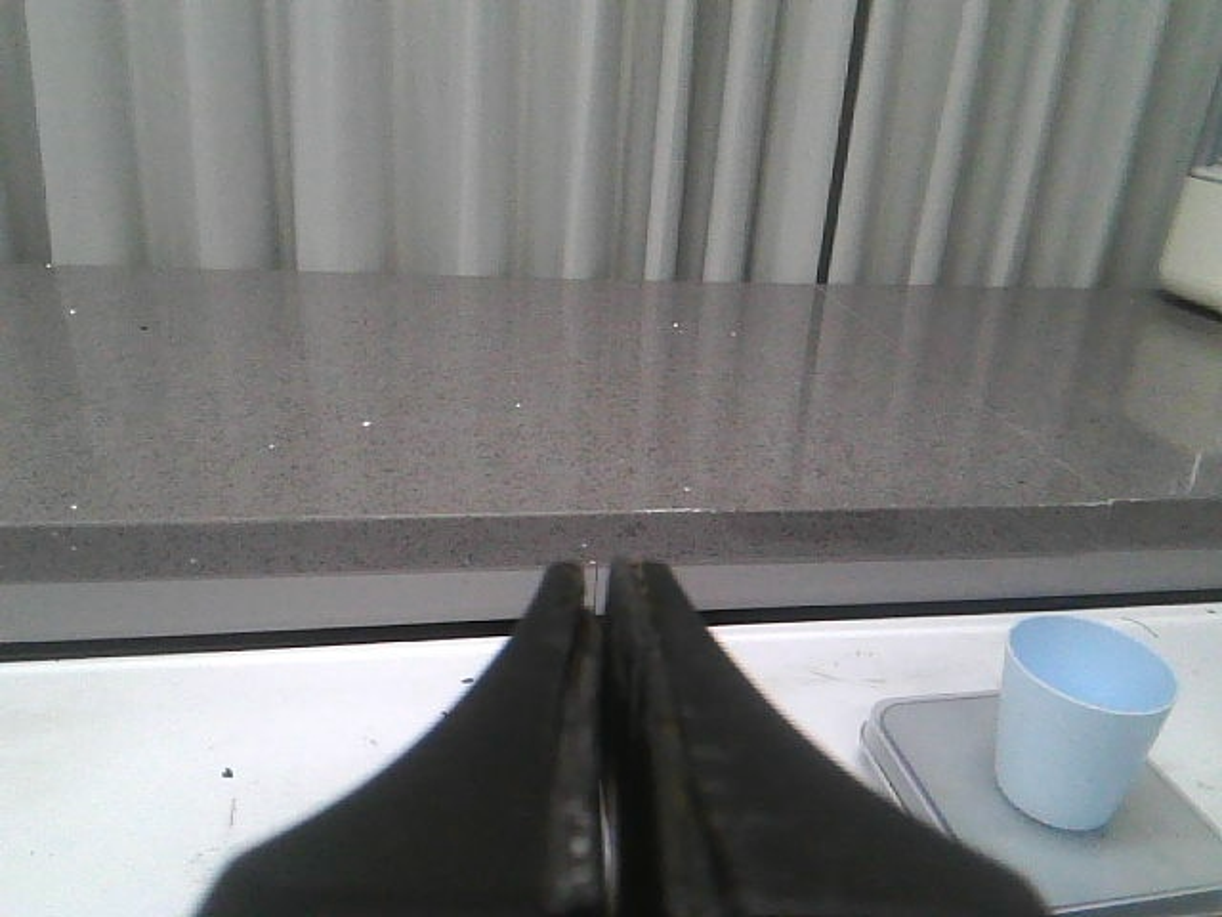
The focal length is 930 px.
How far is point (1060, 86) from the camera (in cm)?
121.8
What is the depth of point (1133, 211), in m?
1.29
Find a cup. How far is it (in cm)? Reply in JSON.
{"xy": [1089, 692], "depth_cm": 47.0}
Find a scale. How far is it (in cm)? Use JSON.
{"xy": [1152, 860], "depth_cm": 45.1}
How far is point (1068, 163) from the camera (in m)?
1.26
